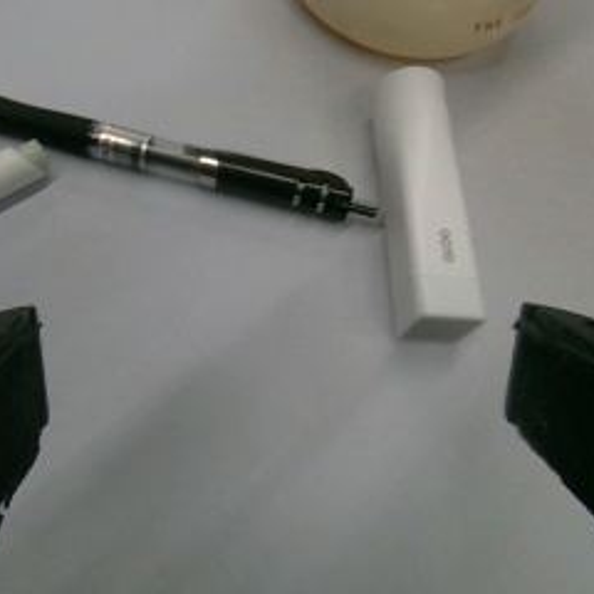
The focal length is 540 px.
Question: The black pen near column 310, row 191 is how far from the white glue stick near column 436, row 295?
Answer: ~2.0 inches

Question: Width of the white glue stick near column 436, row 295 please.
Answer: ~0.9 inches

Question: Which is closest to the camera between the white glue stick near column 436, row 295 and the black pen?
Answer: the white glue stick

